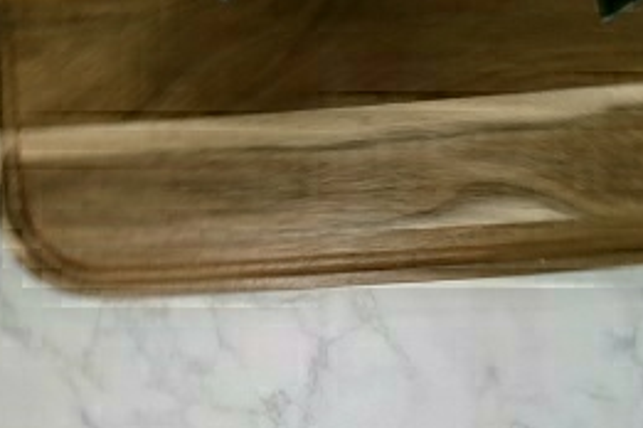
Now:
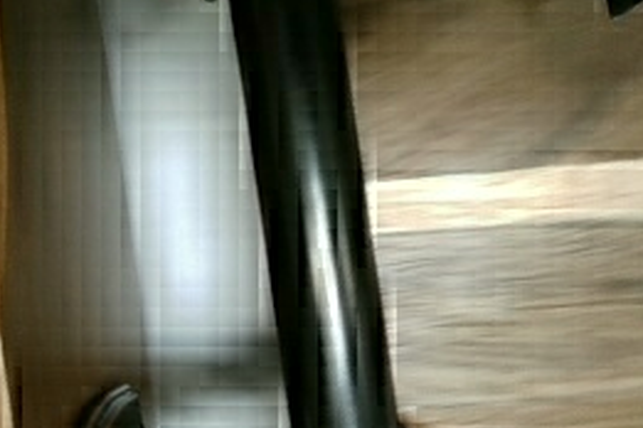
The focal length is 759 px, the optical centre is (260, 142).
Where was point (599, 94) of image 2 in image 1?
[158, 83]
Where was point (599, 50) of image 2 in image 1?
[159, 61]
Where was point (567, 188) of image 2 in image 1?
[141, 132]
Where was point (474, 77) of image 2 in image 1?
[94, 74]
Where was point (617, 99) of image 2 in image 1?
[167, 86]
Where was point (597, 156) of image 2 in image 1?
[157, 116]
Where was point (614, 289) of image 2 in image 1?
[165, 186]
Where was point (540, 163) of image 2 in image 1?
[127, 119]
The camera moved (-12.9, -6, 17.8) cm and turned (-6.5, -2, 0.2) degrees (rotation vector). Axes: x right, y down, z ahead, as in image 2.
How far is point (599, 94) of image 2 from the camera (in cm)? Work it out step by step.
Same point in image 1: (158, 83)
Lens distortion: small
Without the rotation = (158, 83) rotated by (6.5, 2, -0.2) degrees = (183, -4)
Parallax in x = 183 − 599 = -416 px
Pixels from centre = 183 − 260 = -77 px
Depth = (focal length × move right − pixels from centre × move ahead) / parallax = (759 × (-12.9) − (-77) × 17.8) / (-416) = (-9791.1 − (-1370.6)) / (-416) = -8420.5 / (-416) = 20.2 cm
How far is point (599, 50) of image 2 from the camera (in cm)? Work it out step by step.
Same point in image 1: (159, 61)
Lens distortion: small
Without the rotation = (159, 61) rotated by (6.5, 2, -0.2) degrees = (184, -27)
Parallax in x = 184 − 599 = -415 px
Pixels from centre = 184 − 260 = -76 px
Depth = (focal length × move right − pixels from centre × move ahead) / parallax = (759 × (-12.9) − (-76) × 17.8) / (-415) = (-9791.1 − (-1352.8)) / (-415) = -8438.3 / (-415) = 20.3 cm
